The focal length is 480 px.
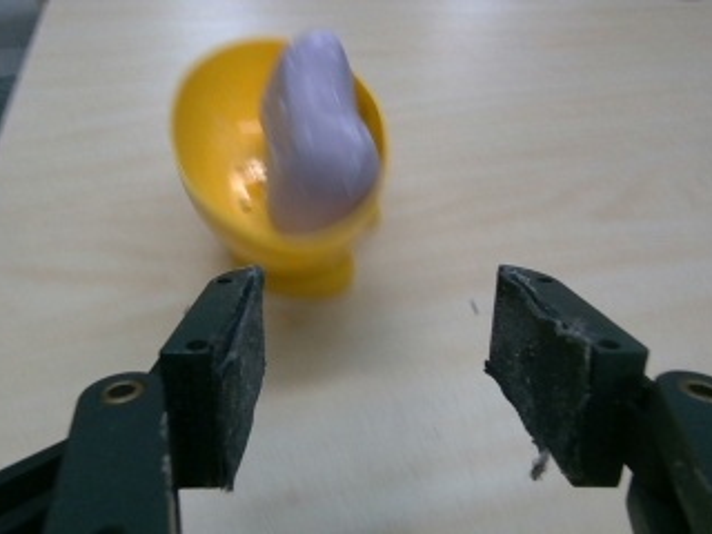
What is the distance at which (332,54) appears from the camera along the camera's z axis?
0.162 m

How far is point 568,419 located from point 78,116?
28.0 cm

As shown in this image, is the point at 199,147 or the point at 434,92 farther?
the point at 434,92

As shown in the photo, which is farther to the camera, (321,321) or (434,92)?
(434,92)

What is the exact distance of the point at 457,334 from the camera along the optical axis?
0.621 feet

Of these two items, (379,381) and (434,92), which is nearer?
(379,381)

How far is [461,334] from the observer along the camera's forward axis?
0.622ft

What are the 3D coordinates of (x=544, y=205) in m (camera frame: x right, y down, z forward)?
(0.094, -0.031, 0.244)

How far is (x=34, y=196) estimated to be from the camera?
8.52 inches

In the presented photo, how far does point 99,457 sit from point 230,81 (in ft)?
0.602

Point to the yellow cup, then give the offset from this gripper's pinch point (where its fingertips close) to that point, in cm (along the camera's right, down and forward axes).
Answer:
(223, 156), offset (-6.1, -5.3, 8.5)

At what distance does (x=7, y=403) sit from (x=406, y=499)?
133 millimetres

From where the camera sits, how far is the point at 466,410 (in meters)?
0.169

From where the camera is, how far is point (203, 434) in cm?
7.0

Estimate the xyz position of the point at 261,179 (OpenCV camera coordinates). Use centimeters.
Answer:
(-3.9, -3.7, 20.0)

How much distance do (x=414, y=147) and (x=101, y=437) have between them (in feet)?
0.766

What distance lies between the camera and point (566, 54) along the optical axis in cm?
35.7

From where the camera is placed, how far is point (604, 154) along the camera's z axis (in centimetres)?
27.8
